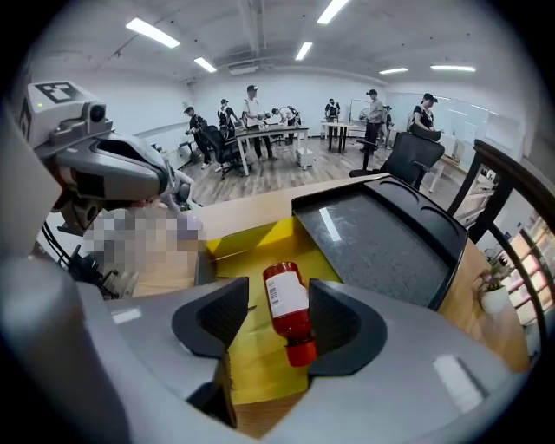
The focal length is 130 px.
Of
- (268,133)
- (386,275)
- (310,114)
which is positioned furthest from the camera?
(310,114)

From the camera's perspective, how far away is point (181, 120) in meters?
3.399

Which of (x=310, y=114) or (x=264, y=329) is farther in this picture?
(x=310, y=114)

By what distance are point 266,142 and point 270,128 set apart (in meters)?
0.994

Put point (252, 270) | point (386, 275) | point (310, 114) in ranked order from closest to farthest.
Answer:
point (386, 275)
point (252, 270)
point (310, 114)

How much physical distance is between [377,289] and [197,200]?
238.5 cm

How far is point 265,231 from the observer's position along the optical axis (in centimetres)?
21.2

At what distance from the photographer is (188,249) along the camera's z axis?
0.241 m

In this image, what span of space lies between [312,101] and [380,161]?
358.2 cm

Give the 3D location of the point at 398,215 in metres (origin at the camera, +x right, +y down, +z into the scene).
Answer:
(0.188, -0.003, 0.161)

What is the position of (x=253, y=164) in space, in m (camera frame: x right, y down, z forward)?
(-0.559, -1.256, 2.943)

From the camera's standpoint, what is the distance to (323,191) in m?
0.200

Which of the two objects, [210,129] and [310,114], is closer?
[210,129]

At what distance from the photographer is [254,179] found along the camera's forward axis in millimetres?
2284

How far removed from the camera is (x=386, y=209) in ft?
0.583

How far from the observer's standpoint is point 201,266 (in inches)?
6.17

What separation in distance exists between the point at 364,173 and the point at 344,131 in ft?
9.323

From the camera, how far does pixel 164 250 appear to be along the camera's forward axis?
242mm

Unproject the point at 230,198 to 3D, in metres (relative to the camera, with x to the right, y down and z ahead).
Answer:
(-0.712, -0.292, 1.906)

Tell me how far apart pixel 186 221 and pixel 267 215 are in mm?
186

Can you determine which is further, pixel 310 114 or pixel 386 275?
pixel 310 114

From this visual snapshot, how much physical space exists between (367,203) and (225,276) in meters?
0.262

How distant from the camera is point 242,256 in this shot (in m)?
0.216
